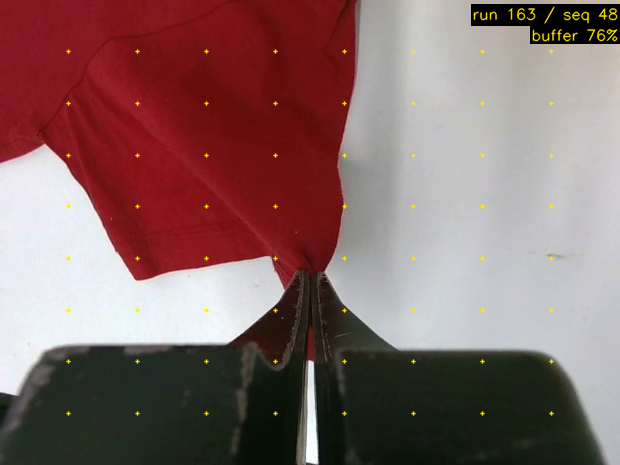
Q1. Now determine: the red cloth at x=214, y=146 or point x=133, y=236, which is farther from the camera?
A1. point x=133, y=236

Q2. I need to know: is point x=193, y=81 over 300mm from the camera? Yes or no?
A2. No

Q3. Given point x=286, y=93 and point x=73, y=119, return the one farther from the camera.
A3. point x=73, y=119

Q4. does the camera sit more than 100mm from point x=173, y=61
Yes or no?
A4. Yes

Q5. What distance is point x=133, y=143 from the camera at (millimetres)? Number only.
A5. 234

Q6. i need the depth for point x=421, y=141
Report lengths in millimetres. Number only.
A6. 194

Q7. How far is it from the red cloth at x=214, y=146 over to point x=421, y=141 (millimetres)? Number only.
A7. 111

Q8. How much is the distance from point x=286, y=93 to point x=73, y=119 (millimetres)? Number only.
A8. 142

